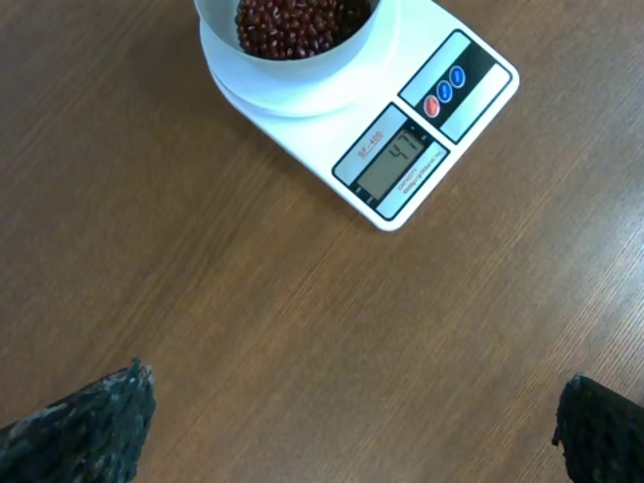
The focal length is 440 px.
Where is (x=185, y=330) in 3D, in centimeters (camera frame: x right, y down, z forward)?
(-9.9, 6.6, 33.0)

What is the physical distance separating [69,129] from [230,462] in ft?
0.948

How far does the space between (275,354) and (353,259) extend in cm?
8.8

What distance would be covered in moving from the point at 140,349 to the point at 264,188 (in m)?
0.150

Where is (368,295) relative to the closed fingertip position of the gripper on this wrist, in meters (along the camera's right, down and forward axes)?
(0.026, 0.005, 0.218)

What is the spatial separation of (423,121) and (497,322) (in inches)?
5.98

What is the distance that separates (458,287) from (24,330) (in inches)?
12.87

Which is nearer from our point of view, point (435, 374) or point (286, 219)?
point (435, 374)

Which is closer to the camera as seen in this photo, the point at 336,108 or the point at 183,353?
the point at 336,108

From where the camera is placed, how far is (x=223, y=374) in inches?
12.63

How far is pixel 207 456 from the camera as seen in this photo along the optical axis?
314 mm

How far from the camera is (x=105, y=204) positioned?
0.356 metres

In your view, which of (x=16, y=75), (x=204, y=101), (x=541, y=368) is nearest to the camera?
(x=541, y=368)

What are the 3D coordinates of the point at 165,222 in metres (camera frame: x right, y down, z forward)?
(-0.118, -0.015, 0.345)

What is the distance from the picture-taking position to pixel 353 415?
0.302 metres

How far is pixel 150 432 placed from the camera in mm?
323

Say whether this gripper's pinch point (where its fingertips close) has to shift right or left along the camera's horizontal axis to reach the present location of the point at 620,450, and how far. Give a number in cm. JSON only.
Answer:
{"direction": "right", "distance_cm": 4.5}

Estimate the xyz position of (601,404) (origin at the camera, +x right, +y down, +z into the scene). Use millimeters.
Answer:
(54, 32, 79)

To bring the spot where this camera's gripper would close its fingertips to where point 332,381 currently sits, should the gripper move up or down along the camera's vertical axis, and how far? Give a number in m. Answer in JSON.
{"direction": "down", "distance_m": 0.065}

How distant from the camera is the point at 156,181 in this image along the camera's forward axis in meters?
0.352

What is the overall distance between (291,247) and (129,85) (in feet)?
0.632

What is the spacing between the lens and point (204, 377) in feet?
1.058

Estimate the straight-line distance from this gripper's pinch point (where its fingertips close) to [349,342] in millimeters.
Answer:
219

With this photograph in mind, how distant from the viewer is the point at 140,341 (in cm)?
33.4

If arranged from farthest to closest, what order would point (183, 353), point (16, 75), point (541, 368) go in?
point (16, 75) > point (183, 353) > point (541, 368)

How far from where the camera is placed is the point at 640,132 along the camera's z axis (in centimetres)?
29.9

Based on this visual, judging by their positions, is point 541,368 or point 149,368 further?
point 149,368
